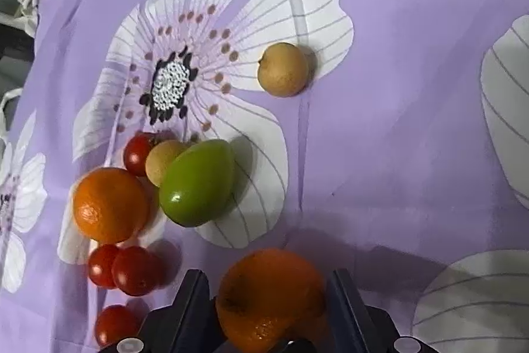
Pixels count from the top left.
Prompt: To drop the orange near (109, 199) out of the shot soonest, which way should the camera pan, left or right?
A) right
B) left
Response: A) right

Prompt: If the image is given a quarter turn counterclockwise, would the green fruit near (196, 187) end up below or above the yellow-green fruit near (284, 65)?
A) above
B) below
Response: B) below

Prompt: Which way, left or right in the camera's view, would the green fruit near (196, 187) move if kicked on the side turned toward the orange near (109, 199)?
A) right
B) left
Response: A) right

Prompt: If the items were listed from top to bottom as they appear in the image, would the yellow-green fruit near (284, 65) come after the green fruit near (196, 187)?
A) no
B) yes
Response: A) no

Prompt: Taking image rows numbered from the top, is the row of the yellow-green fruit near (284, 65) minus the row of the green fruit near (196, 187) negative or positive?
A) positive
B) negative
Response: B) negative

